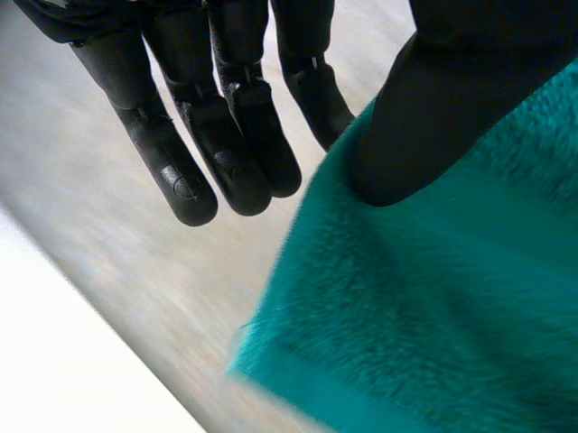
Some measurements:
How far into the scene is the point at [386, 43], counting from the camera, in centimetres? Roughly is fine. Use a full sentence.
The distance between the lens and the point at [386, 43] is 63 centimetres.

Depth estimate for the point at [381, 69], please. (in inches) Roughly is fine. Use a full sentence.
Relative to the camera, the point at [381, 69] sits at a depth of 24 inches.

